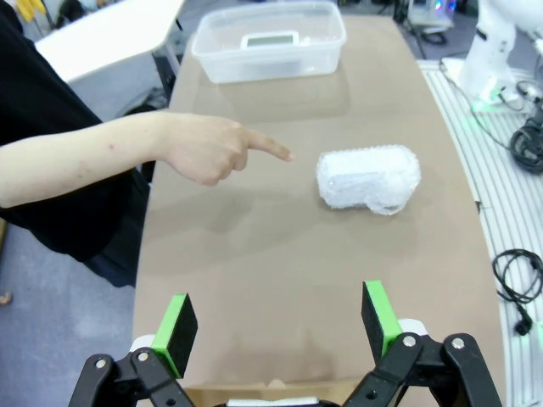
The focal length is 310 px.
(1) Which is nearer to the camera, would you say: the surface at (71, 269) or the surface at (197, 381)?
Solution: Should be the surface at (197, 381).
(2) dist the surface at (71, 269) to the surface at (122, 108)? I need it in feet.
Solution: It comes to 4 ft.
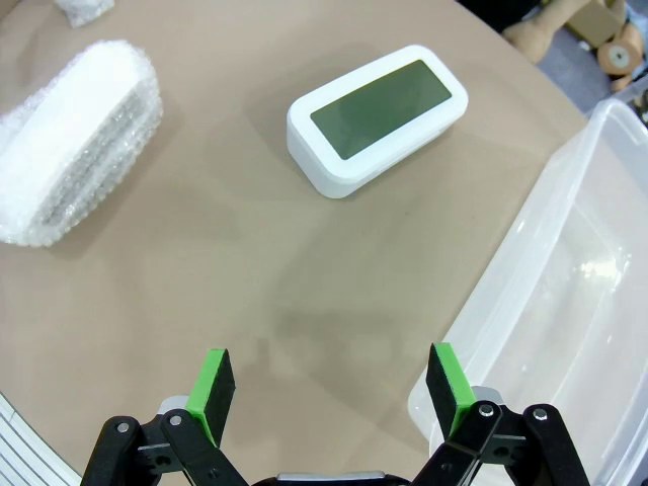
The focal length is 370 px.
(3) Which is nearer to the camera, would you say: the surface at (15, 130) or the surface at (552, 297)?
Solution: Should be the surface at (15, 130).
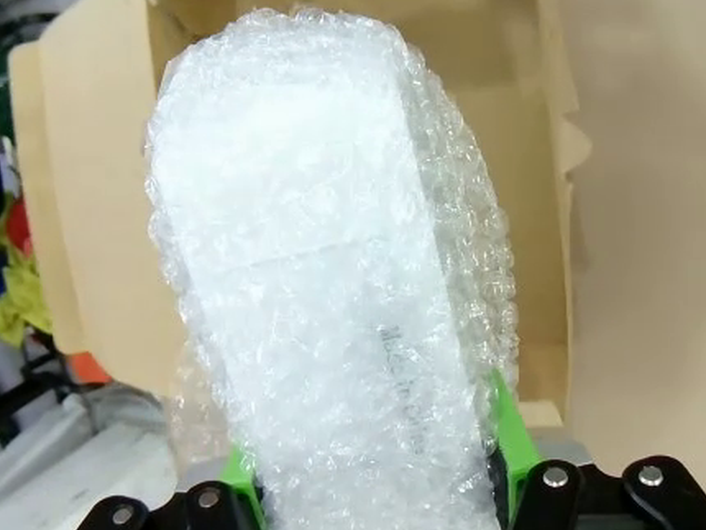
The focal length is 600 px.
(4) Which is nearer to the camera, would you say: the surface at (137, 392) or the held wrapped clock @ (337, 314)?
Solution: Should be the held wrapped clock @ (337, 314).
